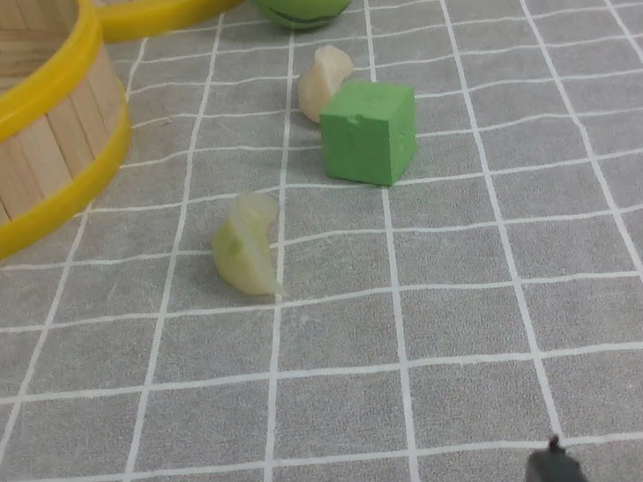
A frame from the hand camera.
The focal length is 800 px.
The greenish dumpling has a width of 0.025 meters.
